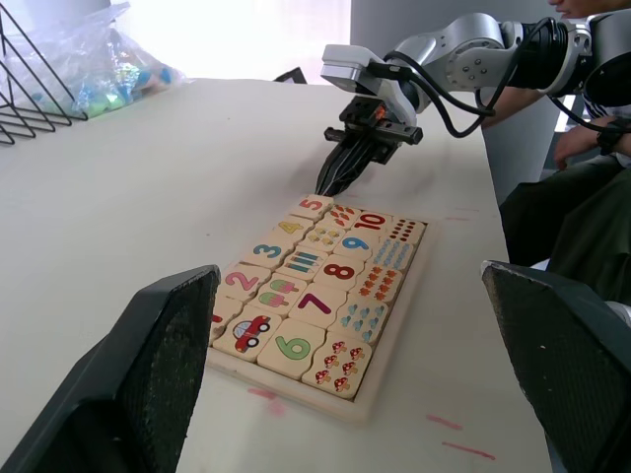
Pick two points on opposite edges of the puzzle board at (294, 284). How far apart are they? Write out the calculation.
Actual span ≈ 12.3 cm
Edges: (236, 262), (402, 326)
Span in pixels = sqrt((402 - 236)^2 + (326 - 262)^2) = 178 px
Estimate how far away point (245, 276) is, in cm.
26.7
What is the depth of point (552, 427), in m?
0.074
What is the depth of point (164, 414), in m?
0.067
